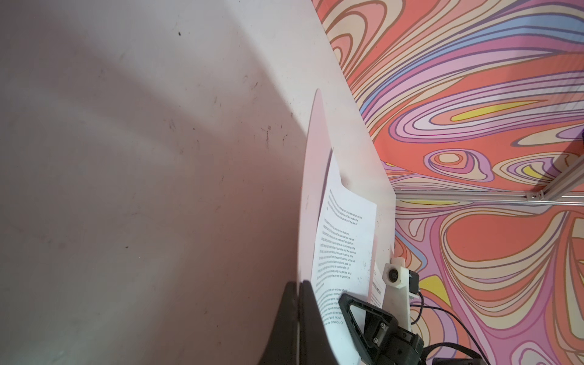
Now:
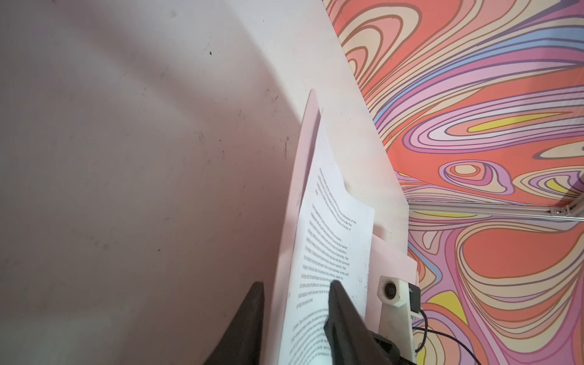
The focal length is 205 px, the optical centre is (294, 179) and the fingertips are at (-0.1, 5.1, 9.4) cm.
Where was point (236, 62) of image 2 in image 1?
[210, 45]
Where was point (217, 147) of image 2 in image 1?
[190, 136]
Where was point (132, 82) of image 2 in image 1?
[86, 63]
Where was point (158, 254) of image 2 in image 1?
[126, 253]
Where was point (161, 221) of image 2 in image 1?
[130, 217]
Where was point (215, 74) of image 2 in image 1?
[185, 57]
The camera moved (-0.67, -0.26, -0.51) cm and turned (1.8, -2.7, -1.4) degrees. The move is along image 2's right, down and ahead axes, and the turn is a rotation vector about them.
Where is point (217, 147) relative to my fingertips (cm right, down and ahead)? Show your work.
In image 1: (190, 136)
Lens distortion: small, but non-square pixels can throw off triangulation
Estimated depth ~ 14.3 cm
Right of the camera = (x - centre x) * depth / focal length = (217 - 294) * 14.3 / 205 = -5.4 cm
Down from the camera = (y - centre y) * depth / focal length = (147 - 179) * 14.3 / 205 = -2.2 cm
From the fingertips = (right, down, depth) - fingertips = (-5.4, -2.2, 14.3) - (-0.1, 5.1, 9.4) = (-5.3, -7.3, 4.9) cm
Would closing now pinch that exact spot? no
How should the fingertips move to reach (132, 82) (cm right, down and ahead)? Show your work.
In image 1: (86, 63)
Lens distortion: small
Without the rotation = (86, 63) rotated by (-1.8, 2.7, 1.4) degrees = (111, 72)
Shift in x = 111 - 132 = -21 px
Pixels from centre = 111 - 294 = -183 px
Depth = (focal length * move right - pixels from centre * move ahead) / shift = (205 * (-0.67) - (-183) * (-0.51)) / (-21) = (-137.35 - 93.33) / (-21) = -230.68 / (-21) = 11.0 cm
Right of the camera ~ -8.7 cm
Down from the camera ~ -4.9 cm
From the fingertips = (right, down, depth) - fingertips = (-8.7, -4.9, 11.0) - (-0.1, 5.1, 9.4) = (-8.6, -10.0, 1.6) cm
Would closing now pinch that exact spot? no
